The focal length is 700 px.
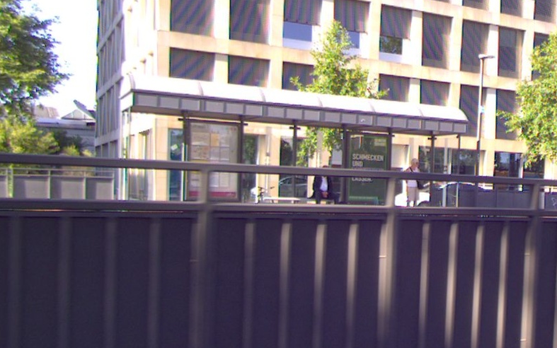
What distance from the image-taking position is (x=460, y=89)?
41.1 meters

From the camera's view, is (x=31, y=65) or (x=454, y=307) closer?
(x=454, y=307)

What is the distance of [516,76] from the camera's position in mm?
36518

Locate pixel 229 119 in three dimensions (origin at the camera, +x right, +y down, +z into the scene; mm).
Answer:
(-1110, -1256, 17829)

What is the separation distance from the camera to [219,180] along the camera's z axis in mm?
17781

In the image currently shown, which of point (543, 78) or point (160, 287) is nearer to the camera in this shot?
point (160, 287)

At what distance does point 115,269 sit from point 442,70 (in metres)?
39.8

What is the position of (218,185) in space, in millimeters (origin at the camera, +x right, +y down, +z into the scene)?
(-1395, 281, 17849)

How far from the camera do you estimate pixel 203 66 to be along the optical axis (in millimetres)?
36234

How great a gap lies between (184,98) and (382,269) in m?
13.5

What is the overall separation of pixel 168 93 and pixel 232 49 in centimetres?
2110

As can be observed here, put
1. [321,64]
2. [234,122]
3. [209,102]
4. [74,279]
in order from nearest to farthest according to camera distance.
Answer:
[74,279] < [209,102] < [234,122] < [321,64]

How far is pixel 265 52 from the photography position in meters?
36.9

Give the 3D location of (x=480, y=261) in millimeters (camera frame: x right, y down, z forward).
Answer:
(834, 346, 2780)

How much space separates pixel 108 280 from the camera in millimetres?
2335

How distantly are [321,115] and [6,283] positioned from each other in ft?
48.4

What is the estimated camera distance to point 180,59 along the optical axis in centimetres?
3593

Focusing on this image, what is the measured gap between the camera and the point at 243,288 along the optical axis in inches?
96.0

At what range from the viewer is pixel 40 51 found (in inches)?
1128

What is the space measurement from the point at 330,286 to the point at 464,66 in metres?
40.6

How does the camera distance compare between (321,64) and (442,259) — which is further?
(321,64)

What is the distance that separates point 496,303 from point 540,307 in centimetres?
23

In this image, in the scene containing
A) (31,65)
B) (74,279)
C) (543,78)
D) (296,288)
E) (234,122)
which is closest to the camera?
(74,279)
